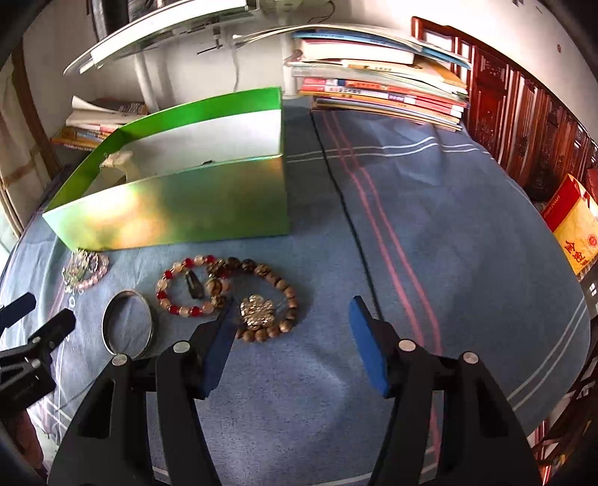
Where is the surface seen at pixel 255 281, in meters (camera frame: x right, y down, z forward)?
(-0.028, 0.027, 0.161)

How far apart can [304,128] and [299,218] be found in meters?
0.18

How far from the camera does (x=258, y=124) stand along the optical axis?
0.29 meters

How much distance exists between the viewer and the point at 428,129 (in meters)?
0.27

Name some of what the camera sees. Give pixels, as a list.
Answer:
- wooden bead bracelet (288, 295)

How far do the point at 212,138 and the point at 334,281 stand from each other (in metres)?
0.27

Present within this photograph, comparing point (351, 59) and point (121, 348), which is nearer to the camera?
point (121, 348)

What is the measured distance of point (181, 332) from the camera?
13.7cm

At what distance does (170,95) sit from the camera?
0.45m

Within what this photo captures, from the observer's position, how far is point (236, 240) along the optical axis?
18.4cm

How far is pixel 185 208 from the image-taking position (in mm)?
152

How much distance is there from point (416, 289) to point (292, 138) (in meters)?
0.24

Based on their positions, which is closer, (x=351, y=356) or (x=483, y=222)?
(x=351, y=356)

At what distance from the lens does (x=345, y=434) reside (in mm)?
92

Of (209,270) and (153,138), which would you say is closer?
(209,270)

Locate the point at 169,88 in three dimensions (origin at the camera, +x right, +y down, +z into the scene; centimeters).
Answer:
(-32.8, -40.1, 43.0)

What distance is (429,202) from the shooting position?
20.2 centimetres

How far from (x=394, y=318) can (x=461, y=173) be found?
22.8cm
